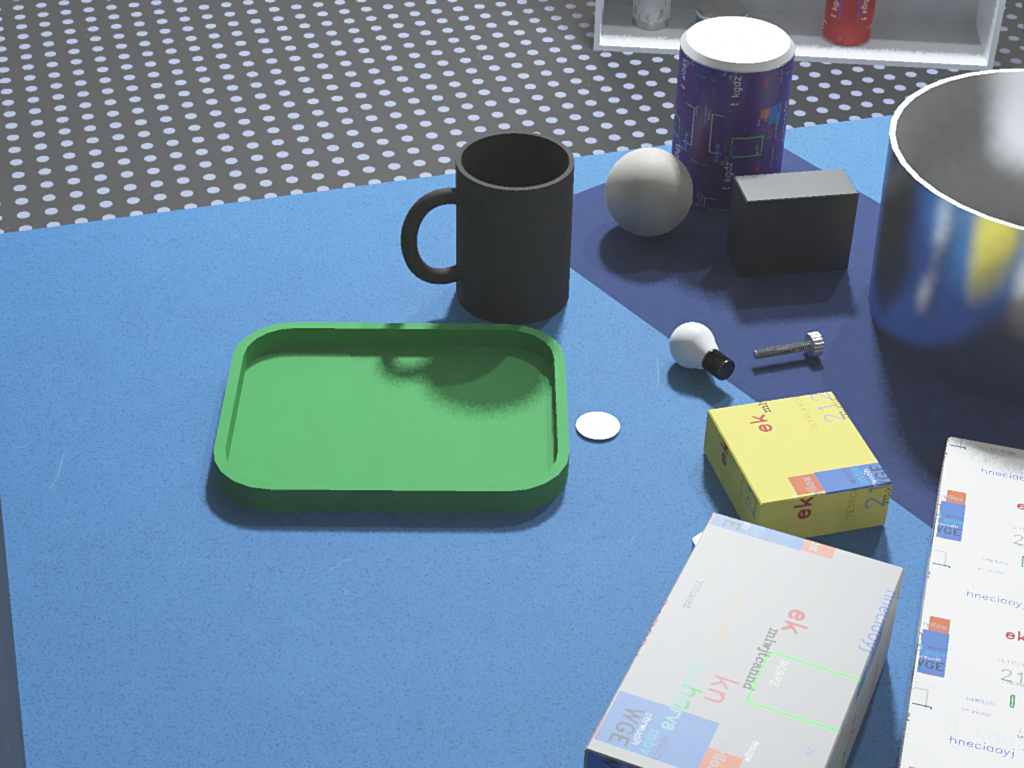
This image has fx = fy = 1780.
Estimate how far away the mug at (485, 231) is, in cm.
107.2
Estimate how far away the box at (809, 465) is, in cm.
93.6
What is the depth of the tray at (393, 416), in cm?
97.5
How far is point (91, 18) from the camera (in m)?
2.980
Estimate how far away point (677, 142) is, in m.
1.174
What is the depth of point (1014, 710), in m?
0.800
